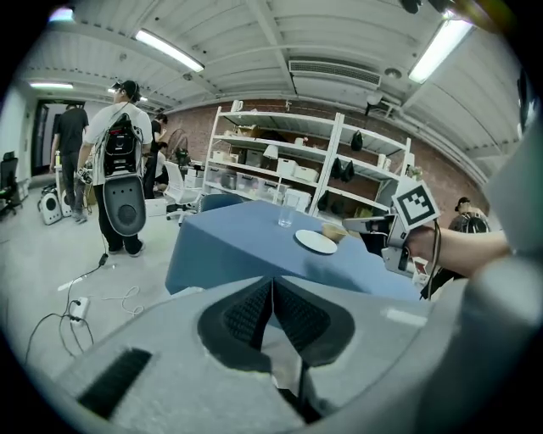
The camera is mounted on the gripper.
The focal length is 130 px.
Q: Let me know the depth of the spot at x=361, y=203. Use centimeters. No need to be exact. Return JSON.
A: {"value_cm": 189}
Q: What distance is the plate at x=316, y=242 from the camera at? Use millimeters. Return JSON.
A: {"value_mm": 429}
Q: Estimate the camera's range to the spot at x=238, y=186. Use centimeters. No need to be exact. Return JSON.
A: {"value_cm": 198}
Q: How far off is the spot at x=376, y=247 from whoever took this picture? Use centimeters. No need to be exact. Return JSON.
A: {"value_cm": 22}
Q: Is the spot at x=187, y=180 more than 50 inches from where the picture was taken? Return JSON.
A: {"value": true}
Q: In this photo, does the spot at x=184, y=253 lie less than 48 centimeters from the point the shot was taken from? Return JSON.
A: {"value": true}
